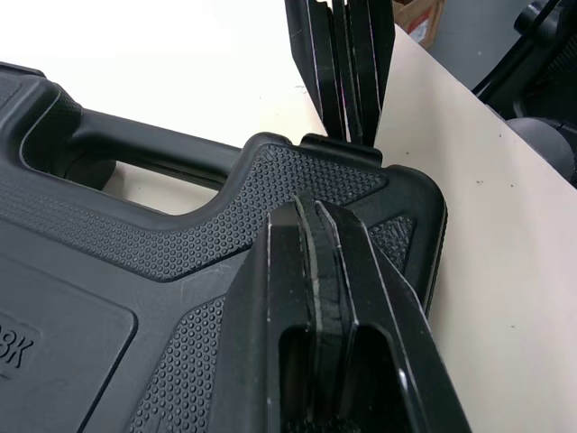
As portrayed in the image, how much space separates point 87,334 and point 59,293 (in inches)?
0.64

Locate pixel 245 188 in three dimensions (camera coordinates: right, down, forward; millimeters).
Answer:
(-14, -8, 110)

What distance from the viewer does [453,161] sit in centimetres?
16.3

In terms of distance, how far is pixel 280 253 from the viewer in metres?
0.065

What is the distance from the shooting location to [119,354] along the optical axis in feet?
0.303

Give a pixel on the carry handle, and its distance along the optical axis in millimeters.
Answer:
(136,158), 153 millimeters

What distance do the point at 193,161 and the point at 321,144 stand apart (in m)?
0.054

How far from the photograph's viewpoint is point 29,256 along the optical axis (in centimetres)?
10.9

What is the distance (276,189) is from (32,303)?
7.9 cm

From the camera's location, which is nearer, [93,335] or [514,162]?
[93,335]

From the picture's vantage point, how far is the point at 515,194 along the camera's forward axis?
0.151m

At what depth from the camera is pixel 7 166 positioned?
12.6cm

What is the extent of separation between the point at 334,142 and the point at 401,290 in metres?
0.070

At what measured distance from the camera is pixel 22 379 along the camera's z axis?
0.304 ft

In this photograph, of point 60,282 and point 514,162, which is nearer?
point 60,282

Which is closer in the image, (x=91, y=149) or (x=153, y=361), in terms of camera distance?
(x=153, y=361)

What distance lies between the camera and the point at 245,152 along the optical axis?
0.119 m

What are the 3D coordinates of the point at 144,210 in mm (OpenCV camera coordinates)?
(-46, -1, 111)
